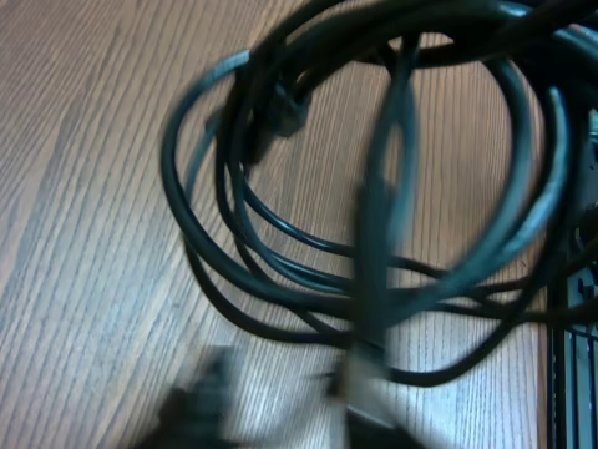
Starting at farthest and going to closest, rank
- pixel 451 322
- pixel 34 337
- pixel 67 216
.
pixel 451 322
pixel 67 216
pixel 34 337

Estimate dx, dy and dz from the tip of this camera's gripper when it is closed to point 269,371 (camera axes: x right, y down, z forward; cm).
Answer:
(-2.0, 8.1, 22.2)

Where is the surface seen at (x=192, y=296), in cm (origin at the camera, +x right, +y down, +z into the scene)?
(-8.5, 5.7, 31.8)

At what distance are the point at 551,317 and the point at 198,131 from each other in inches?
14.93

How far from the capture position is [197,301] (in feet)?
1.045

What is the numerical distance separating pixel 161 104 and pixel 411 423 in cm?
35.2

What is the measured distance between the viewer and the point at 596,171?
466 mm

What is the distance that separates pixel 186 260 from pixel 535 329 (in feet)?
1.118

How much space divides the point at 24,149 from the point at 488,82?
502mm

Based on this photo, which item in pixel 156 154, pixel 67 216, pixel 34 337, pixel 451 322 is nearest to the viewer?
pixel 34 337

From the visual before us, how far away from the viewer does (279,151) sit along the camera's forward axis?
383 millimetres

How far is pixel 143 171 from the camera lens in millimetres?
339

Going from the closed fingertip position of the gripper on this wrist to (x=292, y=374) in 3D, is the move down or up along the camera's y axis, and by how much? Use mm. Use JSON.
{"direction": "down", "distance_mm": 86}

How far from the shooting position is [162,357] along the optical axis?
29.8 centimetres

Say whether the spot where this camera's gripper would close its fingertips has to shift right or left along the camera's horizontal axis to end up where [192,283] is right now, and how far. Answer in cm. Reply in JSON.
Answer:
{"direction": "left", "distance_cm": 8.2}

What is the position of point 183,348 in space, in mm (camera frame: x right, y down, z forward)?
(-88, 94, 304)

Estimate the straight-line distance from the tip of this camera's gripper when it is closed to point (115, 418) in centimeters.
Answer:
24.3

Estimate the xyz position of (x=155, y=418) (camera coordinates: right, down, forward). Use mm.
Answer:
(-103, 138, 284)

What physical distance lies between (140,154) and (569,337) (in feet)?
1.438

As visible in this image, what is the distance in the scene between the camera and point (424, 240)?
1.308ft

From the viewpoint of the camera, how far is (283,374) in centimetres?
32.0

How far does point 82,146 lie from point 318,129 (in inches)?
8.44

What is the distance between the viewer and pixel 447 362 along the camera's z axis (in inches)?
14.35

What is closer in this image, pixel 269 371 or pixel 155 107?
pixel 269 371

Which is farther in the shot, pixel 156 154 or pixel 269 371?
pixel 156 154

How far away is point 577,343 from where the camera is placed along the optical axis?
397 millimetres

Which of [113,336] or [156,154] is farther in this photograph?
[156,154]
